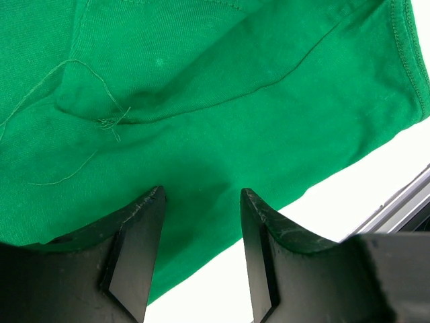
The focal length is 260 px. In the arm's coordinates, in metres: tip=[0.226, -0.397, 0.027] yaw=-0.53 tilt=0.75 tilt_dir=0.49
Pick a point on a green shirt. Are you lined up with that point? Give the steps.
Green shirt: at (235, 88)
Going straight down, the gripper lands at: (195, 189)
Offset right in the image ~ 0.024 m
Offset up in the image ~ 0.058 m
Image right, in the arm's axes = (cos(yaw), sin(yaw)) = (cos(-0.53), sin(-0.53)) = (0.863, -0.506)
Image up, in the arm's axes = (-sin(yaw), cos(yaw)) = (0.506, 0.863)
Move = offset right * image right + offset up * image up = 0.024 * (0.863, -0.506) + 0.058 * (0.506, 0.863) = (0.050, 0.038) m
Target = tip + move = (0.226, -0.397) + (0.050, 0.038) = (0.276, -0.359) m
Length of the move = sqrt(0.050**2 + 0.038**2) = 0.063 m
Lined up (within 0.02 m)? 0.063 >= 0.02, so no
